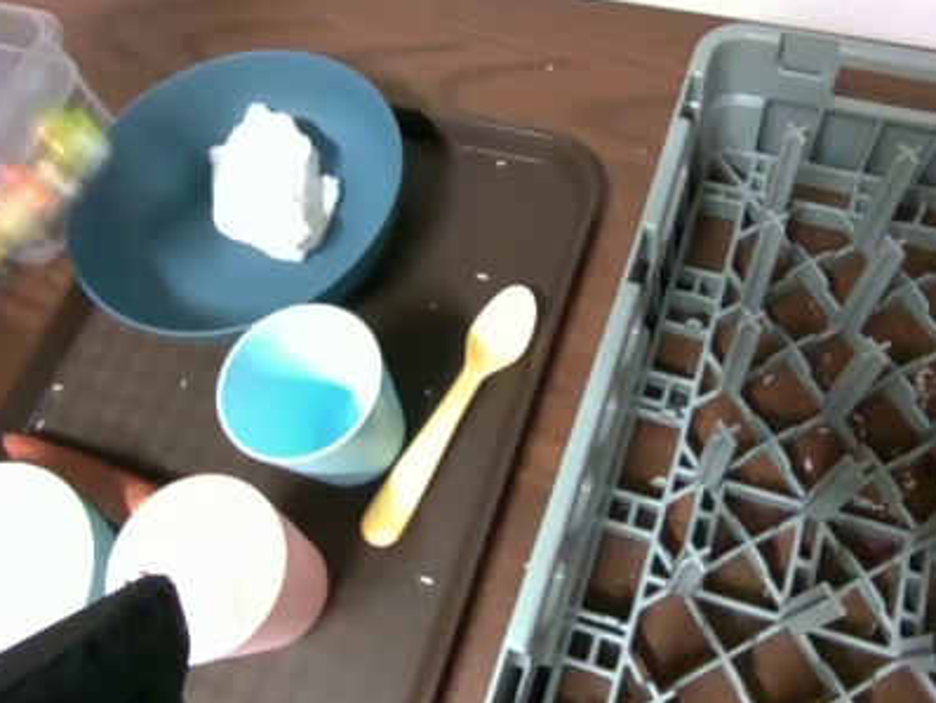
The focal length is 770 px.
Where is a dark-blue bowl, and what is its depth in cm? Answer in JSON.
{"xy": [179, 280], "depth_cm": 46.8}
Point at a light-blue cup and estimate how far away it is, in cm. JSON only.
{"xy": [309, 407], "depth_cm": 39.0}
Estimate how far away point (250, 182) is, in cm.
46.1
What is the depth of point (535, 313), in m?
0.430
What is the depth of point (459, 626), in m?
0.371
